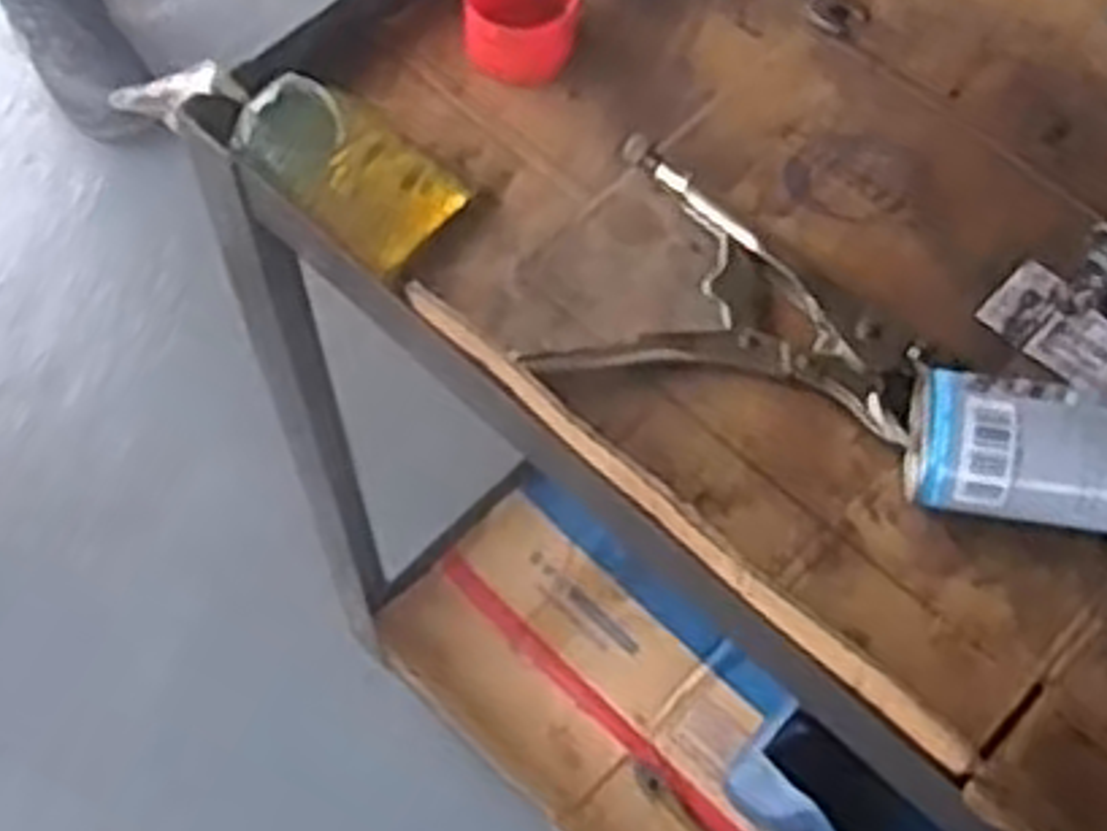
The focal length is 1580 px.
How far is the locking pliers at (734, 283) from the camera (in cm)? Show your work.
Edge pixels: (629, 139), (904, 448)
True size across the line of sight ≈ 21.3 cm
Size in the image = √((904 − 629)² + (448 − 139)²) = 414 px
Distance from the camera = focal length × true size / size in the image = 1580 × 21.3 / 414 = 81.3 cm
